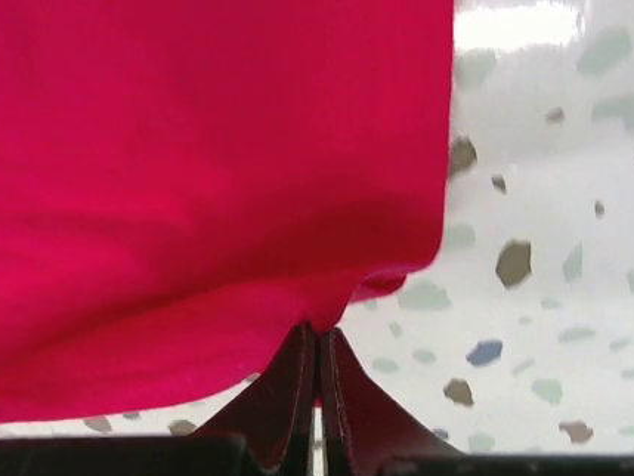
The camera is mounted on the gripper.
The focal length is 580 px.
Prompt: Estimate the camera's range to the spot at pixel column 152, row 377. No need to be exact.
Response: 23 cm from the camera.

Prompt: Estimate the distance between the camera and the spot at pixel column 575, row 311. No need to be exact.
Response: It's about 21 cm away.

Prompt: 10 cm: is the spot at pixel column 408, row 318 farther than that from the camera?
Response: yes

